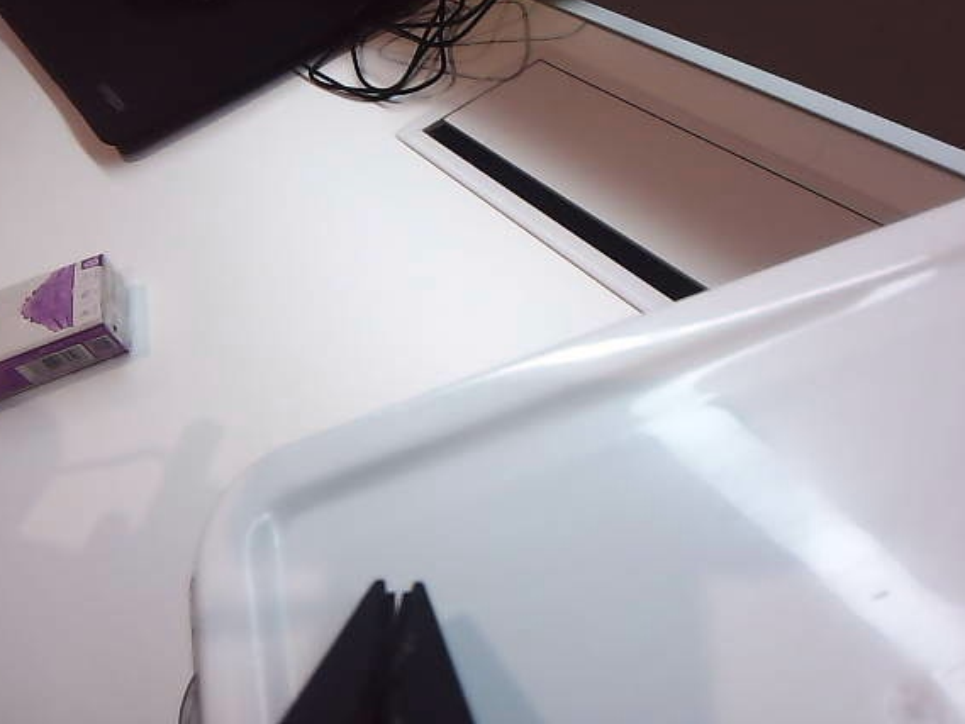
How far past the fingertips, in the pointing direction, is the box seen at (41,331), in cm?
23.2 cm
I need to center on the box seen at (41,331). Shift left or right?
left
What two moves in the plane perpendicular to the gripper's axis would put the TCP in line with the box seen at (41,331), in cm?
19.3 cm left; 11.0 cm down
